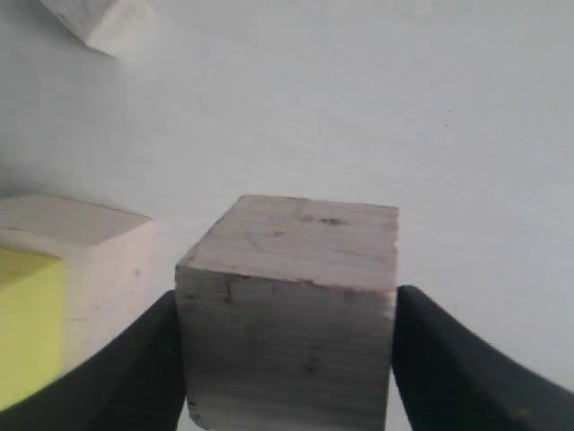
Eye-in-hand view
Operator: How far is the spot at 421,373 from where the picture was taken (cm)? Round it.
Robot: About 9 centimetres.
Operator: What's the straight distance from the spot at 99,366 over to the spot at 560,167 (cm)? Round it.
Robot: About 26 centimetres.
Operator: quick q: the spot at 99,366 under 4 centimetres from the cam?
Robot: No.
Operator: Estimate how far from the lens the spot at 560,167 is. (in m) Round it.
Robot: About 0.26 metres.
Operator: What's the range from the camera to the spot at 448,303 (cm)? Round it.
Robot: About 27 centimetres.
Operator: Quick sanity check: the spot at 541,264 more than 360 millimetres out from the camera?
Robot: No.
